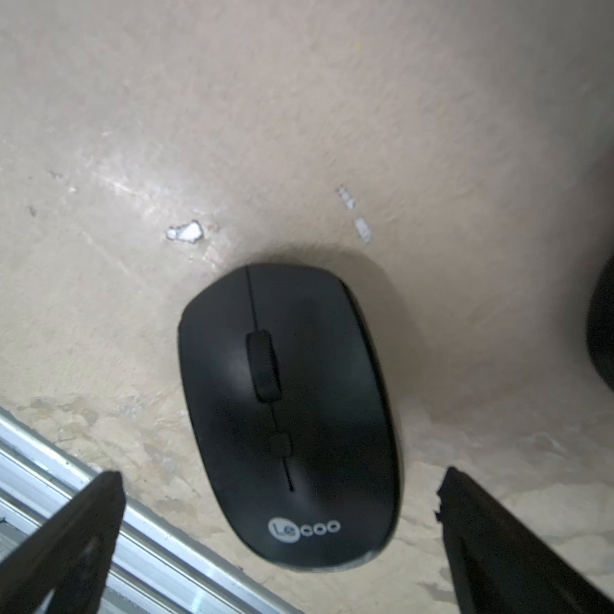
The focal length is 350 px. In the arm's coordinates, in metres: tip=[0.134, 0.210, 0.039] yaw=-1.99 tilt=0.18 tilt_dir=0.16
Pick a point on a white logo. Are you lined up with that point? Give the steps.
White logo: pixel (285, 529)
Spot straight below the gripper: (283, 499)
Error right in the image ≈ 0.000 m
Error up in the image ≈ -0.011 m
Image right, in the arm's axes = (cos(yaw), sin(yaw)) = (cos(-1.99), sin(-1.99)) = (-0.407, -0.913)
Image up, in the arm's axes = (-sin(yaw), cos(yaw)) = (0.913, -0.407)
Move = error right × image right + error up × image up = 0.000 × (-0.407, -0.913) + (-0.011) × (0.913, -0.407) = (-0.010, 0.004) m
New position = tip + move = (0.134, 0.210) + (-0.010, 0.004) = (0.124, 0.214) m
Distance to move = √((-0.010)² + 0.004²) = 0.011 m
Lined up (within 0.02 m)? 0.011 < 0.02, so yes
